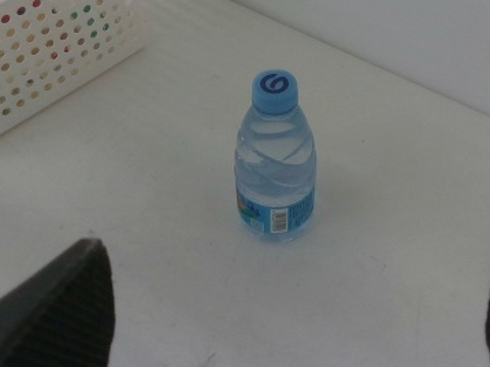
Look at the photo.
Operator: Quick one: lateral offset from the jaws to the blue cap? Give it in meters.
Robot: left by 0.001
Operator: How far does the bottle sit from the gripper fingertips? Give it in meters. Leave out the unit.
Robot: 0.321
Operator: If the end effector travels 0.66 m straight along where it's pointed, does it stop short of the blue cap?
Robot: No
